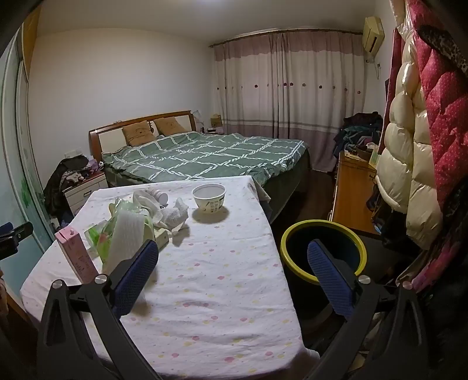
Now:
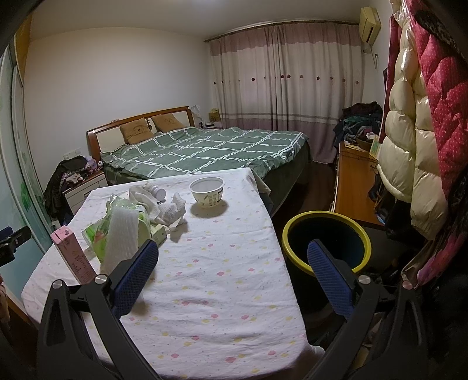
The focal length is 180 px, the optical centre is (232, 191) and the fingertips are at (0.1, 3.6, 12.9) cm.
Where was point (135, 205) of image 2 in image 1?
[139, 209]
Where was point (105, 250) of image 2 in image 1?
[108, 251]
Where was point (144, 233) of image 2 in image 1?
[148, 236]
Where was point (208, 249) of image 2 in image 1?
[209, 254]
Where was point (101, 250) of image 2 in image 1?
[104, 251]
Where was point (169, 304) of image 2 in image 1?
[170, 306]
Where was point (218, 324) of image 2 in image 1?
[218, 326]
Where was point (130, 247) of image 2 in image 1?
[134, 250]
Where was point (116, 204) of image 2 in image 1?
[121, 207]
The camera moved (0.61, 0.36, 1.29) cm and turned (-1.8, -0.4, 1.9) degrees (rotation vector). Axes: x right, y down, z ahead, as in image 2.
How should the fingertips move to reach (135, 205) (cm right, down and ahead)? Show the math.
Match in image 1: (139, 209)
Lens distortion: too large to triangulate
Depth by eye ≈ 31.3 cm
Right of the camera ≈ -18.7 cm
Down from the camera ≈ 2.8 cm
Offset = (right, down, depth) − fingertips = (-18.7, 2.8, 31.3) − (0.1, 3.6, 12.9) = (-18.8, -0.8, 18.4) cm
If I closed now, would that point be between the fingertips? no
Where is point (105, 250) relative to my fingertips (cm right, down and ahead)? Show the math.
Match in image 1: (108, 251)
Lens distortion: too large to triangulate
Depth by eye ≈ 22.6 cm
Right of the camera ≈ -20.5 cm
Down from the camera ≈ 9.5 cm
Offset = (right, down, depth) − fingertips = (-20.5, 9.5, 22.6) − (0.1, 3.6, 12.9) = (-20.6, 5.9, 9.7) cm
If I closed now, would that point be between the fingertips? no
